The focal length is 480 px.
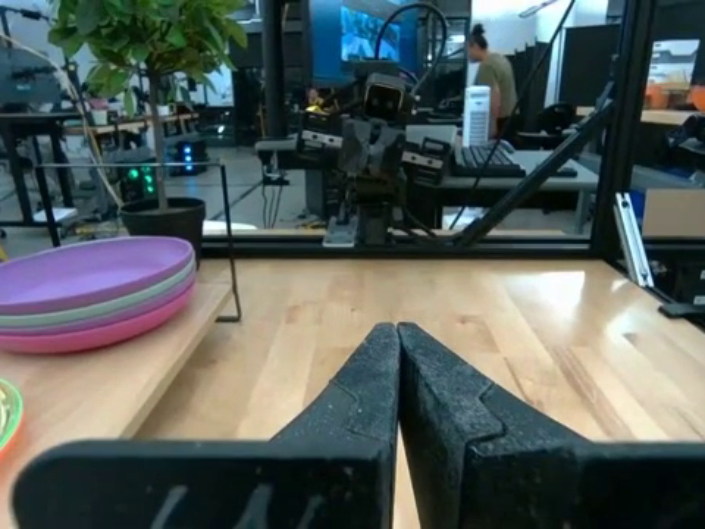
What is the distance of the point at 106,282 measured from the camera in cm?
47.6

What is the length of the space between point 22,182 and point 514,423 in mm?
4596

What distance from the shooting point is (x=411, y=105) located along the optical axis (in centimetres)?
57.5

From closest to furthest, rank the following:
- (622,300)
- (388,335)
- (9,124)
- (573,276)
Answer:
(388,335), (622,300), (573,276), (9,124)

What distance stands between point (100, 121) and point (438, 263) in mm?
4816

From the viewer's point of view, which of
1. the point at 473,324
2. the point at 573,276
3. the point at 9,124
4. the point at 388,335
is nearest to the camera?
the point at 388,335

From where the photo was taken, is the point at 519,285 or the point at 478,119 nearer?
the point at 519,285

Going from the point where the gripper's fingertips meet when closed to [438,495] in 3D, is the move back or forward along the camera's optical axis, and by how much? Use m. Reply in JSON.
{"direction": "back", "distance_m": 0.037}

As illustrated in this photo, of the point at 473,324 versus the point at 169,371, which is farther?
the point at 473,324

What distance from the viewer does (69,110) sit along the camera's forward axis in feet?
12.084

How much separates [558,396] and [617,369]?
82 mm

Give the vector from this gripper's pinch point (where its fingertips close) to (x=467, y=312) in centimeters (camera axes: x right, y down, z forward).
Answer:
(12.7, 3.7, 45.6)

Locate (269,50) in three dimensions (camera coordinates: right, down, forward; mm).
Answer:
(-189, -485, 1082)

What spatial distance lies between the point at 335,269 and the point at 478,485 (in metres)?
0.657

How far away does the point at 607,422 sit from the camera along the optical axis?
370 millimetres

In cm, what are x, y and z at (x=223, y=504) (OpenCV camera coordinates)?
(-1.0, 1.9, 3.7)

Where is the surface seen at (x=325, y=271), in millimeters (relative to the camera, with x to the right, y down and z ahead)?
(-40, 10, 705)

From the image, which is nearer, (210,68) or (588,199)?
(210,68)

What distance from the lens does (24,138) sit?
3610 mm

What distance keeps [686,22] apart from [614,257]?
2343 mm

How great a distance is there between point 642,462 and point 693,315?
63.4 cm

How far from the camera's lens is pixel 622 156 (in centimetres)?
69.6

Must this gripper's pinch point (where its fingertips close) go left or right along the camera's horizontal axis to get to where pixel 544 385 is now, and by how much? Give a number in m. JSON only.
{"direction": "right", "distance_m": 0.160}

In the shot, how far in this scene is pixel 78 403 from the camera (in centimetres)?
32.6

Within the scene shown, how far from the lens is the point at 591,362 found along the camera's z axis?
456mm

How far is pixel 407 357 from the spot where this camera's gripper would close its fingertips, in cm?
2.2

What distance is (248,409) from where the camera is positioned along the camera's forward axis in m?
0.394
